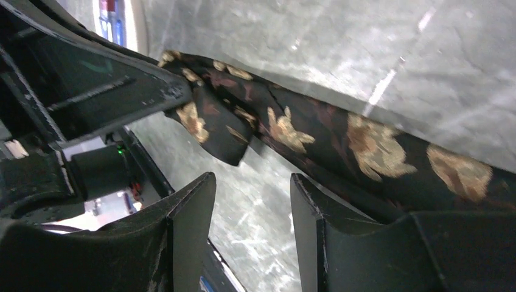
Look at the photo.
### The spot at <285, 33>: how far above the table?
Its height is 0.0 centimeters.

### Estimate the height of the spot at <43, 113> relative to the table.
Its height is 9.9 centimeters.

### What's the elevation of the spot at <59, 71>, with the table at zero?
Its height is 8.6 centimeters.

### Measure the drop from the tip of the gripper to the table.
The drop is 2.4 centimeters.

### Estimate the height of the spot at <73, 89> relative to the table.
Its height is 8.2 centimeters.

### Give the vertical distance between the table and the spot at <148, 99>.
Its height is 4.8 centimeters.

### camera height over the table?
It's 11.4 centimeters up.

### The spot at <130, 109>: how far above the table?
Its height is 5.8 centimeters.

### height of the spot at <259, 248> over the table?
It's 0.0 centimeters up.

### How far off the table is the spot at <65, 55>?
Its height is 8.2 centimeters.

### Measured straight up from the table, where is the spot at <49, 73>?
It's 9.1 centimeters up.

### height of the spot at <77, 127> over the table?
It's 8.5 centimeters up.

